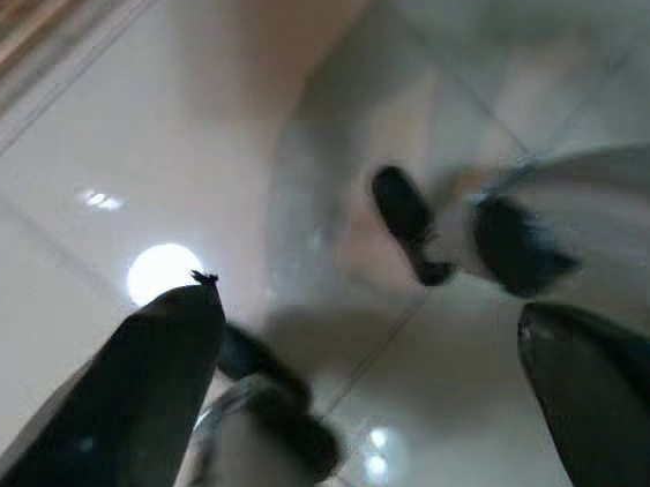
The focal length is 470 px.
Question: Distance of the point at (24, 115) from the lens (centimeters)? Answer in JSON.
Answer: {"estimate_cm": 57.6}

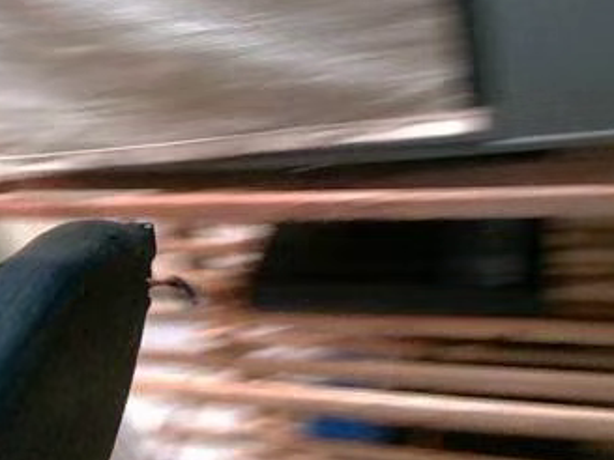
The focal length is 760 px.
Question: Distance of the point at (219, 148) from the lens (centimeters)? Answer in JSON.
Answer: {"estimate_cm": 43.9}

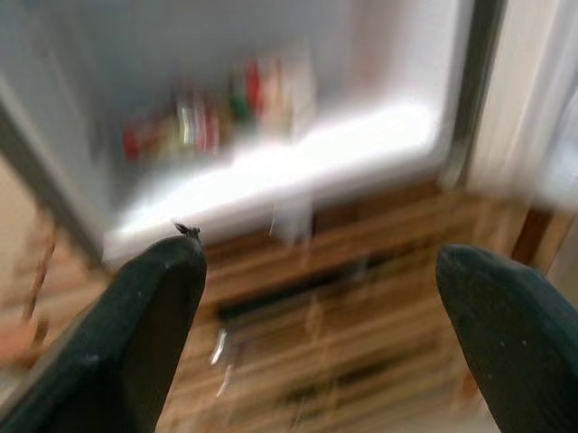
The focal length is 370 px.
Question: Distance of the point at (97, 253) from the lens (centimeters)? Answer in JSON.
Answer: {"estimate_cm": 36.4}

